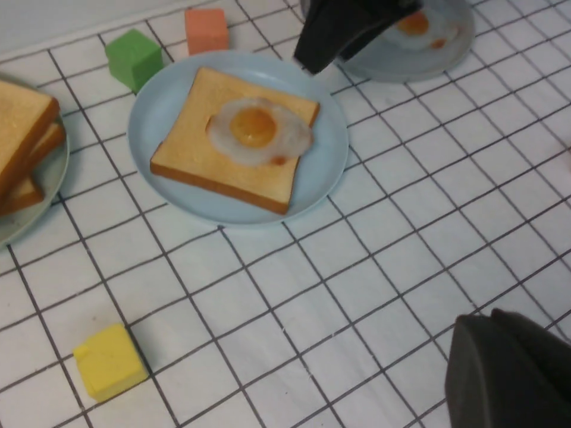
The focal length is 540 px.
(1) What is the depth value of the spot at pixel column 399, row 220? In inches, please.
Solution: 18.7 in
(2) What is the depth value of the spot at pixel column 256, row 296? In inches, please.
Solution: 16.5 in
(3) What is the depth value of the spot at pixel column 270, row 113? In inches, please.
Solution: 18.3 in
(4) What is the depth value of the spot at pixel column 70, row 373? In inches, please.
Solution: 14.7 in
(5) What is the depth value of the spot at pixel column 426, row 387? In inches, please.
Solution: 15.7 in
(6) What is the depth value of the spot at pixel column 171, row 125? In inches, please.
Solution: 19.5 in
